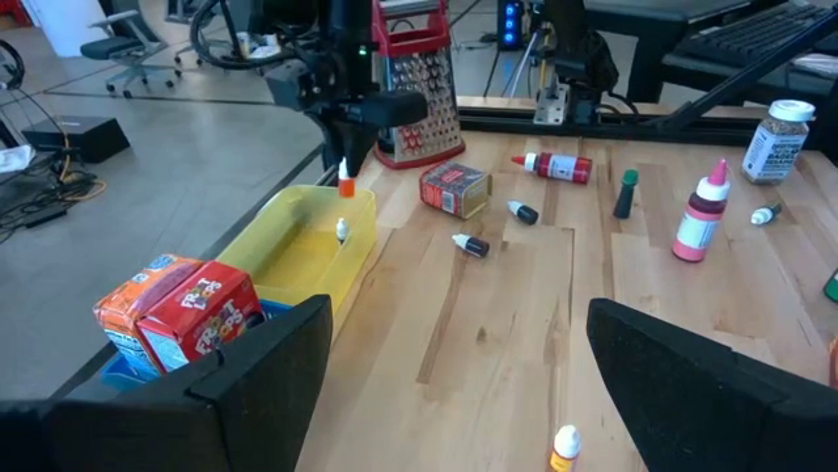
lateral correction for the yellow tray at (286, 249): left
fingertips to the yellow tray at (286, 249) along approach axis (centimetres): 36.0
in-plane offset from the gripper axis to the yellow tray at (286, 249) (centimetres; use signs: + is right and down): (-16.9, 12.1)
